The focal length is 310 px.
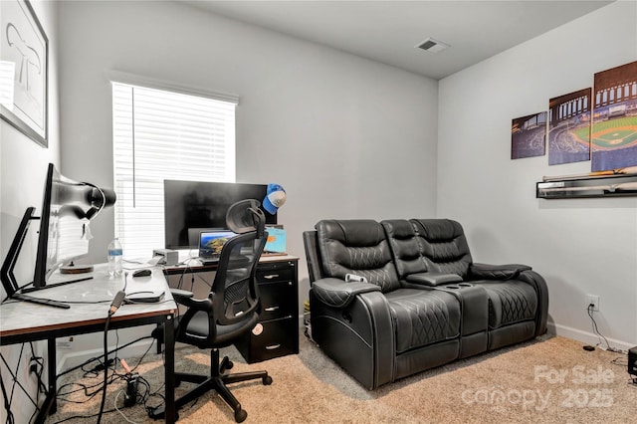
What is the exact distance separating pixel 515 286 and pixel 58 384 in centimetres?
339

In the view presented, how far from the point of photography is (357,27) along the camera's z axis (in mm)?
2953

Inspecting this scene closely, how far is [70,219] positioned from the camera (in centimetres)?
156

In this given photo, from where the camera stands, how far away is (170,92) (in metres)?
2.56

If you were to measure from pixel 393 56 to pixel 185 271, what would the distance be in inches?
122

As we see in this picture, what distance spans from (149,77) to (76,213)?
1382 mm

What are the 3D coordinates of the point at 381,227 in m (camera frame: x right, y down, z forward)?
(0.59, 0.14, 2.92)

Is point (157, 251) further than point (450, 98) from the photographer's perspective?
No

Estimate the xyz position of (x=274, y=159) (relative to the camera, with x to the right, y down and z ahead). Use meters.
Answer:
(-0.43, -0.51, 3.02)

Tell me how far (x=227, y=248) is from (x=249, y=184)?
1.08 metres

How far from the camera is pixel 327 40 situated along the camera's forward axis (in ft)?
10.4

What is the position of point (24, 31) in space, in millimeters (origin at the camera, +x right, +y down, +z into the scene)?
(-1427, -877, 1514)

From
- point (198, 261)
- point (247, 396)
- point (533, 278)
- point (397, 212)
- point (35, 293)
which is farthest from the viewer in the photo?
point (397, 212)

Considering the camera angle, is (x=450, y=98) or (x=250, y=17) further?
(x=450, y=98)

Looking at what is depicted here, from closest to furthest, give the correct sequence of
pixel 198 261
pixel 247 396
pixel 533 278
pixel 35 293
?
pixel 35 293
pixel 247 396
pixel 198 261
pixel 533 278

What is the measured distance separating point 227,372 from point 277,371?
0.34 metres

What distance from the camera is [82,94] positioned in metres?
2.28

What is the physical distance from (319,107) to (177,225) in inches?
73.6

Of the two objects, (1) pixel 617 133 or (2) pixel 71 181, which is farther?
(1) pixel 617 133

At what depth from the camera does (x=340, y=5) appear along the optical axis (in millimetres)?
2629

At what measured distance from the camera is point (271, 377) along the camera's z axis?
2.06m

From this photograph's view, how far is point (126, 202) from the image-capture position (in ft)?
8.01

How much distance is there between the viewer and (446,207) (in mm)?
4004
